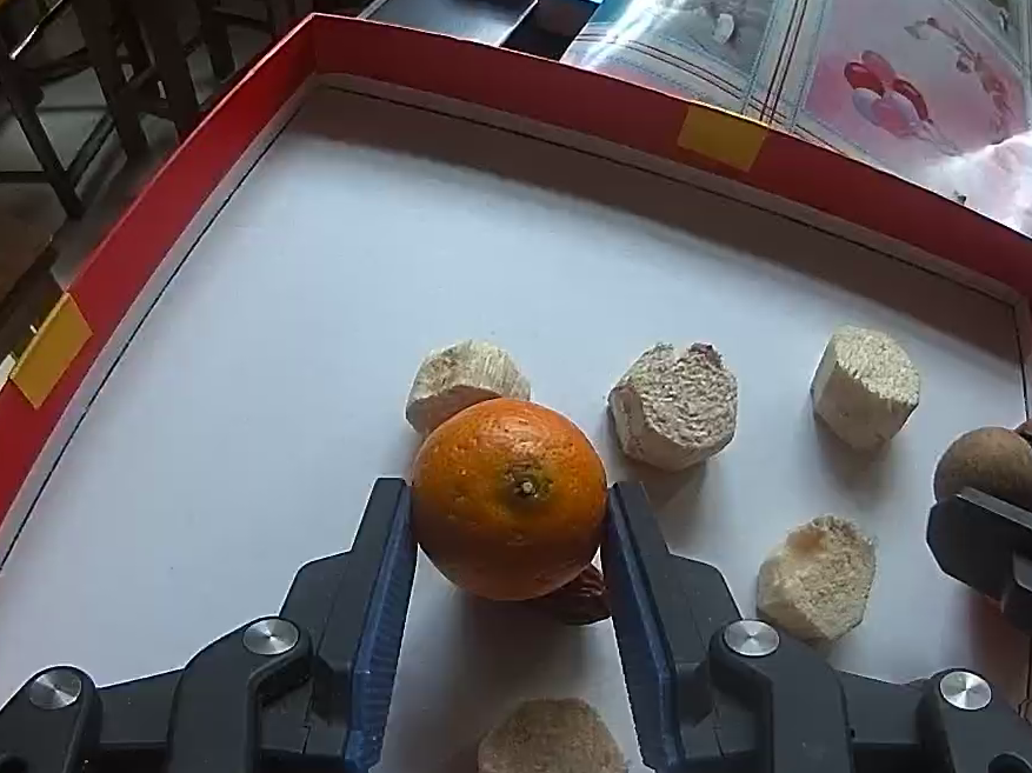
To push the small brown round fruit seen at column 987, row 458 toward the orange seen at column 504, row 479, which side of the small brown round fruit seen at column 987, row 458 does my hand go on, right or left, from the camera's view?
Right
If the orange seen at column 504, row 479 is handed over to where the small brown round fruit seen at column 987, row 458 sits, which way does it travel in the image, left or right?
Right
